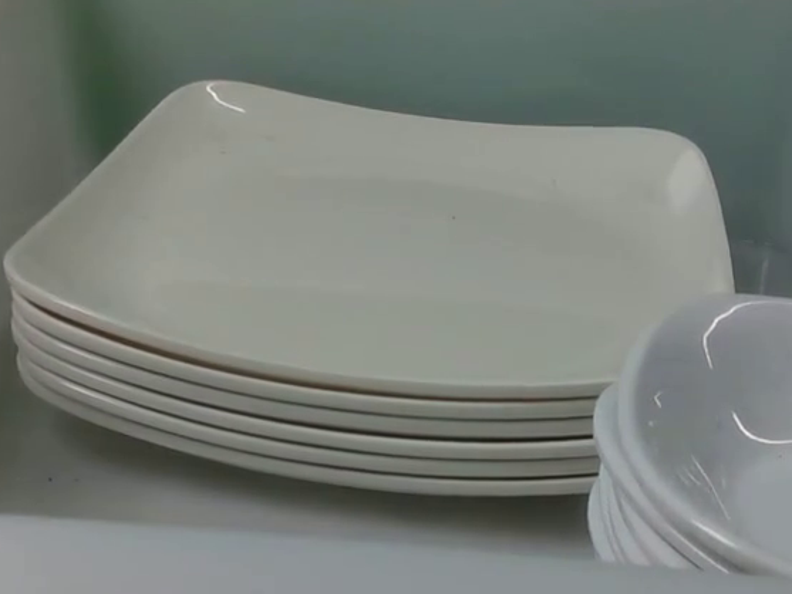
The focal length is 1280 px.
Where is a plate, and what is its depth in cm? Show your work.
Pixel: (303, 240)
Opposite edges: (56, 210), (733, 285)
Span in the image = sqrt((733 - 56)**2 + (285 - 210)**2) = 681 px
Physical span ~ 24.4 cm
Distance from the camera = focal length * physical span / span in the image = 1280 * 24.4 / 681 = 45.9 cm
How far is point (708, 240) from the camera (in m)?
0.477
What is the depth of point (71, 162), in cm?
56.4
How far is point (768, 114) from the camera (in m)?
0.588
